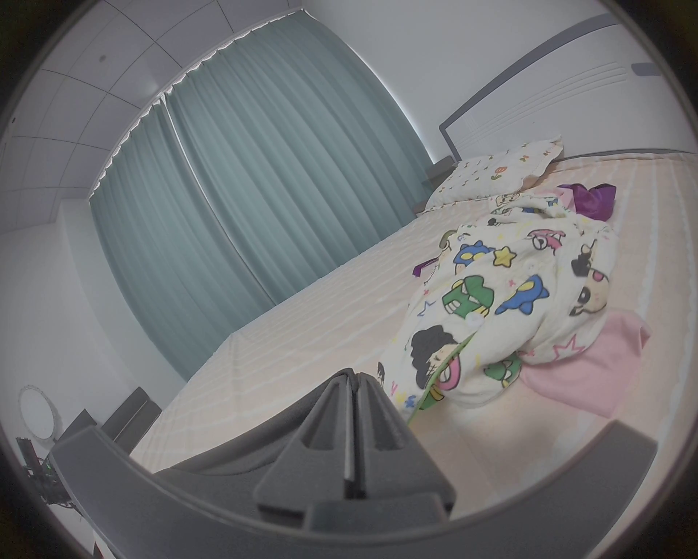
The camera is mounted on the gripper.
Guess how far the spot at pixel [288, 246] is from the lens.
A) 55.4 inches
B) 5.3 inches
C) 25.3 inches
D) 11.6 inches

A) 55.4 inches

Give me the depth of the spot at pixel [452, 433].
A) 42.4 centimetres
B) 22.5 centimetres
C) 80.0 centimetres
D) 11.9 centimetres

D) 11.9 centimetres

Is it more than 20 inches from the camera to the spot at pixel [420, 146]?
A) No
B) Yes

B) Yes

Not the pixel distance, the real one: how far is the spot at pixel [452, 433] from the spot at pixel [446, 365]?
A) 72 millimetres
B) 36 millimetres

A) 72 millimetres

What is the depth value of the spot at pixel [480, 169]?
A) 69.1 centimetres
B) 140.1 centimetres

A) 69.1 centimetres

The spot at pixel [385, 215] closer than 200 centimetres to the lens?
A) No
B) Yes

B) Yes

